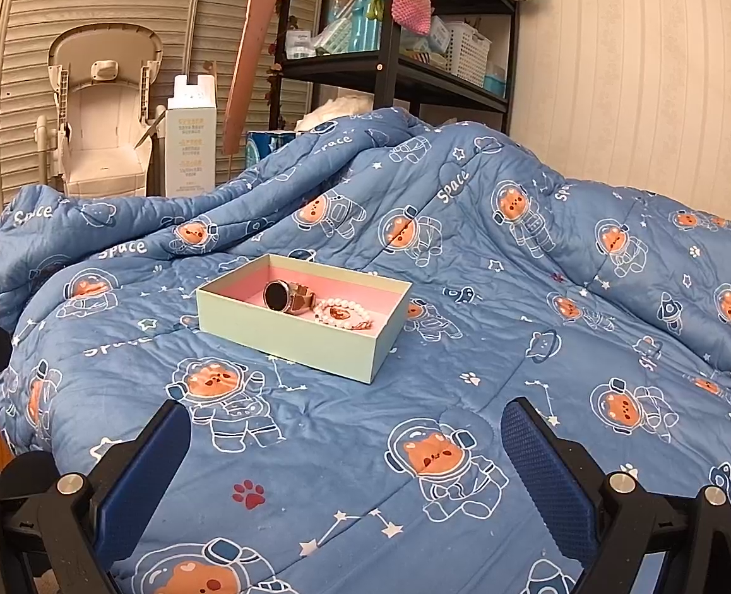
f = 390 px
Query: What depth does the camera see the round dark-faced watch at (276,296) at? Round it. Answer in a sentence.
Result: The round dark-faced watch at (276,296) is at a depth of 45 cm.
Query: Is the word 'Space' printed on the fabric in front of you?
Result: Yes, the word 'Space' is printed on it in several places.
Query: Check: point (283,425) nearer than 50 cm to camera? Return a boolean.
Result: true
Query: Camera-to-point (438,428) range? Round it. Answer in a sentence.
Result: From the lens, point (438,428) is about 31 cm away.
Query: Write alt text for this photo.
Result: An open pale green box with a watch and beaded jewelry inside sits on a blue space-themed quilt in front of a robot gripper.
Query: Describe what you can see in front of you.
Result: A blue quilt printed with orange animals in astronaut suits is spread out and bunched up across most of the view, with an open pale green box resting on it. The box has a pink interior and holds a watch and some beaded jewelry. Behind the quilt are a pale high chair, a tall white box and a dark shelf holding various items, and your two gripper fingers are visible at the bottom.
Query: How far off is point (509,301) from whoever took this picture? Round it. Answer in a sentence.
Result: The distance between the lens and point (509,301) is 55 cm.
